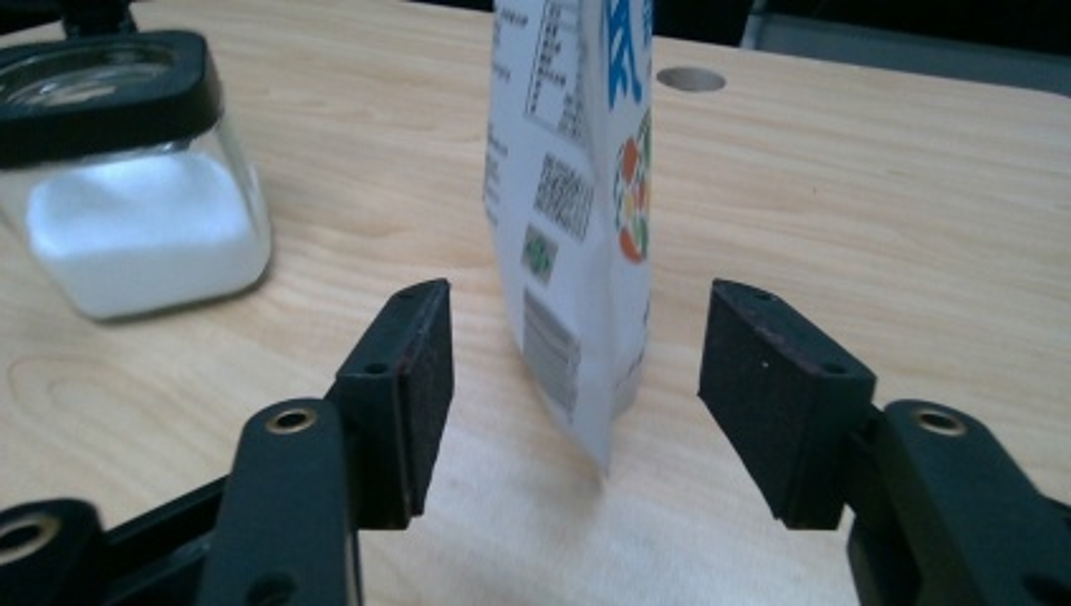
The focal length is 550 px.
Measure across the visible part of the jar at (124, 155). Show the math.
Actual size ≈ 10.1 cm
Edges: (105, 37), (150, 308)
Apparent size = √((150 - 105)² + (308 - 37)²) = 275 px
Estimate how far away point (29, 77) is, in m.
0.189
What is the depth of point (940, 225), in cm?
25.8
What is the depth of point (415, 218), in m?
0.259
